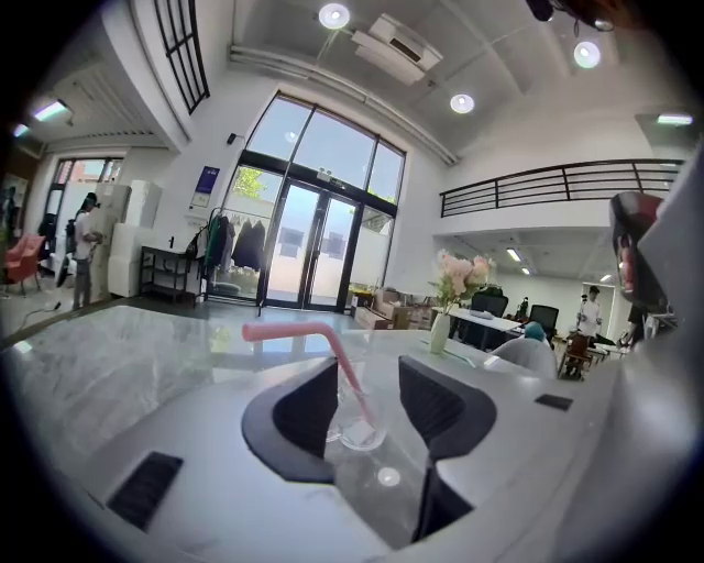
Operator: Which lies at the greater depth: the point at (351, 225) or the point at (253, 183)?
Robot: the point at (351, 225)
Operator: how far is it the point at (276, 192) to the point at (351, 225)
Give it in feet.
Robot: 5 ft
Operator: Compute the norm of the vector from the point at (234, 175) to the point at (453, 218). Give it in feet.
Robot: 14 ft
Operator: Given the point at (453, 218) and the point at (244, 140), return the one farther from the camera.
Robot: the point at (453, 218)
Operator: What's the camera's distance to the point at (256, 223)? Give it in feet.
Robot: 7 ft
